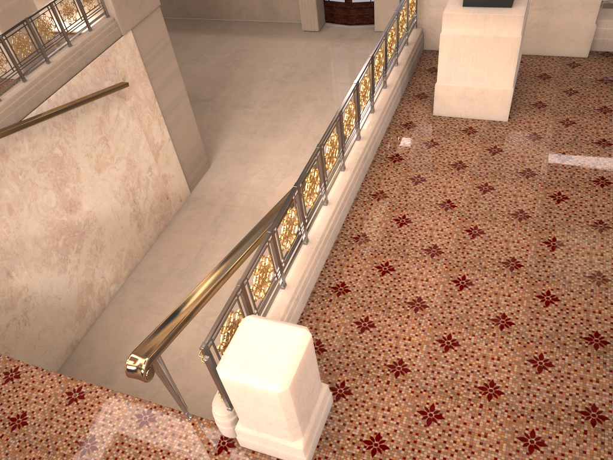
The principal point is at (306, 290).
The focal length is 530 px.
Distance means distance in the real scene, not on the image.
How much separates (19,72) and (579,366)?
651cm

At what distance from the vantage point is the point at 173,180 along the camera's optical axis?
30.0 feet

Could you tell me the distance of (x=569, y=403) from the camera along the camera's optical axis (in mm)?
3090

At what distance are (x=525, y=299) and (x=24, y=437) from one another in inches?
135

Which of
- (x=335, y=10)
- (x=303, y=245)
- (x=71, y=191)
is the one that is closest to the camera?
(x=303, y=245)

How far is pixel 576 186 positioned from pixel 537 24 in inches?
88.9

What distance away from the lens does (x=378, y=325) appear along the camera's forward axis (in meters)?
3.62

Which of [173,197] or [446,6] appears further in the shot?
[173,197]

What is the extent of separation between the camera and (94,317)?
313 inches

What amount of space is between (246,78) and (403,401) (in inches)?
430

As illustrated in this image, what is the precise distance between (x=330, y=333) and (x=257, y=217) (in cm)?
576

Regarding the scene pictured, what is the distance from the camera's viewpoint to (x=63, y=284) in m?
7.24

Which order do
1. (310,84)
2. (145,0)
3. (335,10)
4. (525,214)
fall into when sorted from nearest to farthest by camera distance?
1. (525,214)
2. (145,0)
3. (310,84)
4. (335,10)

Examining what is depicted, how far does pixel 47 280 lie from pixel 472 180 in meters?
5.49

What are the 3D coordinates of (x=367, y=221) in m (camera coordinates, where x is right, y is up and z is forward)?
(0.50, 0.57, 4.31)

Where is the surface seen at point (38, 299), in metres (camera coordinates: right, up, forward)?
(-3.50, -0.12, 6.88)

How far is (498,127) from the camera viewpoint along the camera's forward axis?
4924mm

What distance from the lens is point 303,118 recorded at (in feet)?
36.0

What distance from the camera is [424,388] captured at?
10.7 feet

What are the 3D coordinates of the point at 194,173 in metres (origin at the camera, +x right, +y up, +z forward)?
(-2.07, 2.17, 9.76)

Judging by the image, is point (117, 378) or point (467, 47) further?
point (117, 378)

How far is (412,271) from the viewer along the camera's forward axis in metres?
3.90

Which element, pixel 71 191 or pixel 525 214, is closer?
pixel 525 214
